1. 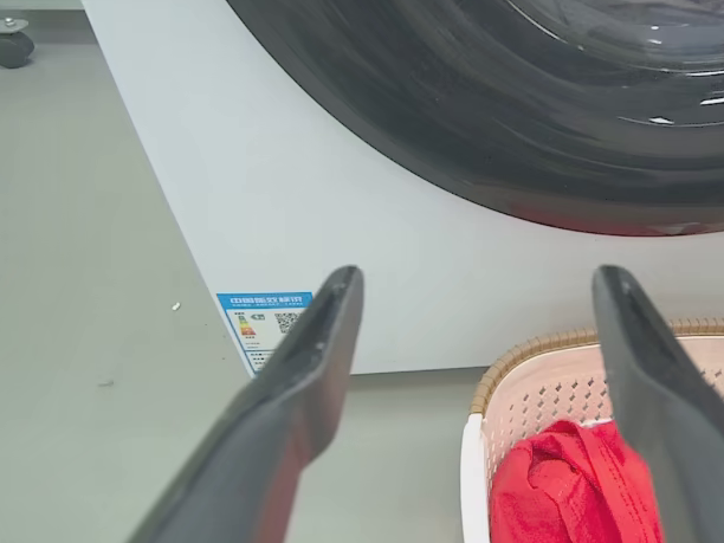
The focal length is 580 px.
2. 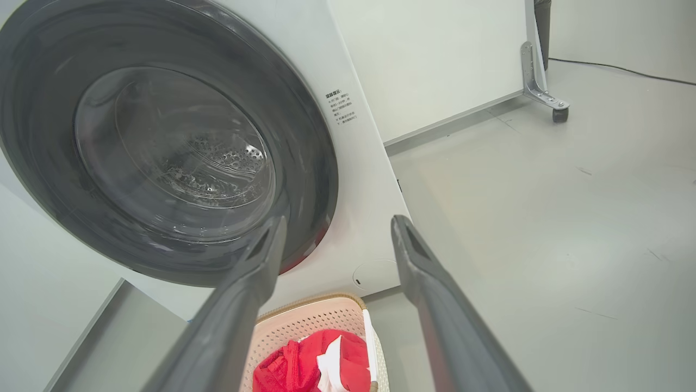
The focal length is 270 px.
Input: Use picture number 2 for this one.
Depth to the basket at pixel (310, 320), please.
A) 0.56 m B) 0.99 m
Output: A
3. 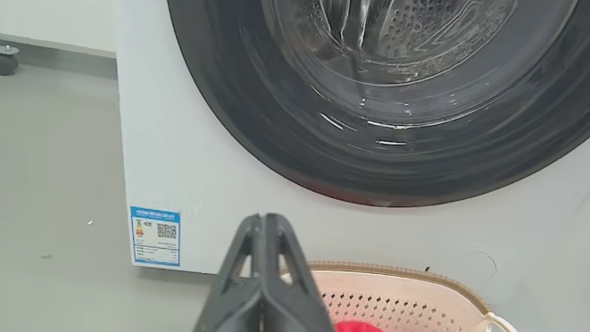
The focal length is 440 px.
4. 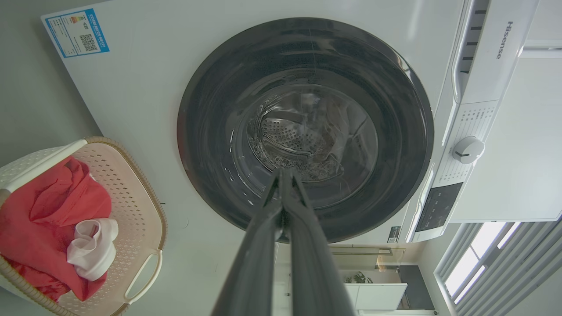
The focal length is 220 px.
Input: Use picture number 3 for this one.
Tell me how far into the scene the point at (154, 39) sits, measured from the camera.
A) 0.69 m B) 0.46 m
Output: B
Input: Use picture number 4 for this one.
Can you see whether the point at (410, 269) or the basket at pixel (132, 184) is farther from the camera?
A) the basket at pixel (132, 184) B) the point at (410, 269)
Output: B
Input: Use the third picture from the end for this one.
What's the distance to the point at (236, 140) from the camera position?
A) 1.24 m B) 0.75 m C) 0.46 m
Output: C
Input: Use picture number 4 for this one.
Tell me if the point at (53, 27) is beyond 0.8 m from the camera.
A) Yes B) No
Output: B
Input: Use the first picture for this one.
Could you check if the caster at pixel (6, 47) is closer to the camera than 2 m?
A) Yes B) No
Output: A
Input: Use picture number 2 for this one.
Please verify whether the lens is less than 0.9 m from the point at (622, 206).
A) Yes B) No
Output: A
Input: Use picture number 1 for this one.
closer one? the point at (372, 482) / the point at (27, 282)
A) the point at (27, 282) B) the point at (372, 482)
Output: B
